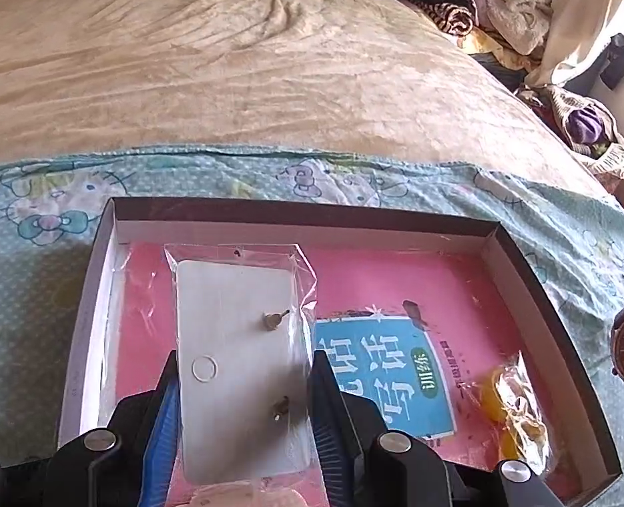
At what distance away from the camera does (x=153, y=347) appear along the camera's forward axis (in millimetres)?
207

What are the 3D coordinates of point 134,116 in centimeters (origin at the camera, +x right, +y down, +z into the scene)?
(-16.7, -13.5, 35.6)

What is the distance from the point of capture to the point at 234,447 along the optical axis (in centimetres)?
10.0

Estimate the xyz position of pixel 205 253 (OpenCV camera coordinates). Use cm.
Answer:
(-6.9, 0.0, 26.0)

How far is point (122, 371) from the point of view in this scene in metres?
0.19

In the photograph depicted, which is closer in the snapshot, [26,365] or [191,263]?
[191,263]

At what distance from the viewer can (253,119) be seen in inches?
15.73

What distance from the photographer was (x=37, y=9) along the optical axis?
58.5 centimetres

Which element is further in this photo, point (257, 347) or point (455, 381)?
point (455, 381)

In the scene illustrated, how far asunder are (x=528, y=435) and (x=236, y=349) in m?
0.20

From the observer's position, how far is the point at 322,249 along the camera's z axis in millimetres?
290

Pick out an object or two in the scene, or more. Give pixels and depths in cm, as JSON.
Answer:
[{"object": "bed", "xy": [179, 61], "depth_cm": 46.6}, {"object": "earring card", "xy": [239, 368], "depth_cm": 10.6}, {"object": "box", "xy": [532, 291], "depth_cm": 28.7}]

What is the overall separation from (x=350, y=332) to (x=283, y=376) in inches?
5.54

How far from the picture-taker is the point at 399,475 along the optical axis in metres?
0.07

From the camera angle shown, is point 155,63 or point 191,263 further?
point 155,63

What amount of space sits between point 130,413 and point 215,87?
427 millimetres

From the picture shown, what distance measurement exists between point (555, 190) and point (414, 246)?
0.996ft

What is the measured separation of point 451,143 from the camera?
1.637 ft
